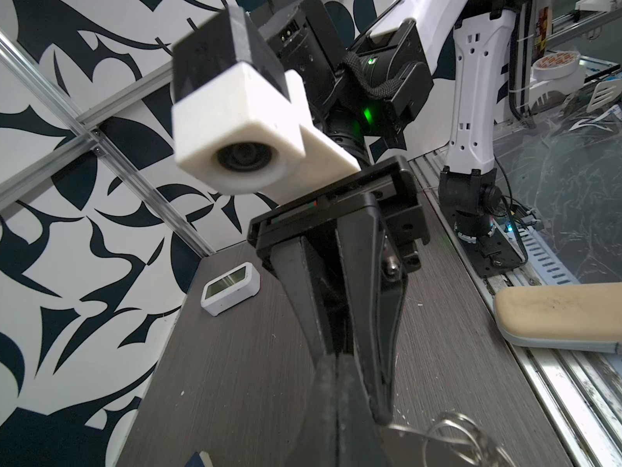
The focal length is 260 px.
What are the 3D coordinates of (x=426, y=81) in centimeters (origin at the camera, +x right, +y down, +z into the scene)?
(10.0, -12.2, 21.1)

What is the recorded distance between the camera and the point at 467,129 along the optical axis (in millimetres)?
365

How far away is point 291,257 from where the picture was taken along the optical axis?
0.437 feet

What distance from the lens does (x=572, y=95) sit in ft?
1.81

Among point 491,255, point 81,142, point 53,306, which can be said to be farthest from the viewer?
point 81,142

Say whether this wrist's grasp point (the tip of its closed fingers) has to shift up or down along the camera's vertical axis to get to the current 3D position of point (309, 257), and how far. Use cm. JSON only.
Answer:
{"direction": "up", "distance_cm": 3.6}

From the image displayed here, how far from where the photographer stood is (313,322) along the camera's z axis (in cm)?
11.7

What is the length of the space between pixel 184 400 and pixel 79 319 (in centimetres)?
26.7

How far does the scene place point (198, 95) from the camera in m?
0.08

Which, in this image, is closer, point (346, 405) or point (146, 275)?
point (346, 405)

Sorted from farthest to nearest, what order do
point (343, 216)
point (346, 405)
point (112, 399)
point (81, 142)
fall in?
point (81, 142) > point (112, 399) > point (343, 216) > point (346, 405)

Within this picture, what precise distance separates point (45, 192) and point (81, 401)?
1.304 feet

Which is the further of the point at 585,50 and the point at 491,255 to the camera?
the point at 585,50

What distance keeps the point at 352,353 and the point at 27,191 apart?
0.74m

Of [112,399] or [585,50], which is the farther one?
[585,50]

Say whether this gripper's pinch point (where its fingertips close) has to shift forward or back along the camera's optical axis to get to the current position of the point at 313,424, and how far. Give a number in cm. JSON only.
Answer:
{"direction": "back", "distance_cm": 3.0}

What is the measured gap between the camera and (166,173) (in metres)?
0.78

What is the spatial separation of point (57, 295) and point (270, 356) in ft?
1.43

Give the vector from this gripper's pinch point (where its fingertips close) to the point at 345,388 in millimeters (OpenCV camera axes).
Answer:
(2, -6, -20)

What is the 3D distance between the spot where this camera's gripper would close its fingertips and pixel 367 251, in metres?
0.05

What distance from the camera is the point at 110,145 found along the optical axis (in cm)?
72.6

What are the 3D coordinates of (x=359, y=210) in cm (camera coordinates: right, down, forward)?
(2.4, -1.1, 12.4)

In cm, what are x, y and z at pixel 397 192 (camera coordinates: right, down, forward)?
(4.7, -2.1, 13.6)

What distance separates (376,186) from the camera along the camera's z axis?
0.13 metres

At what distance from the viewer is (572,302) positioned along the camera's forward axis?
0.992 feet

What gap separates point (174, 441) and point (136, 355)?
0.24 metres

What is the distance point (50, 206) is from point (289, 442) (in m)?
0.65
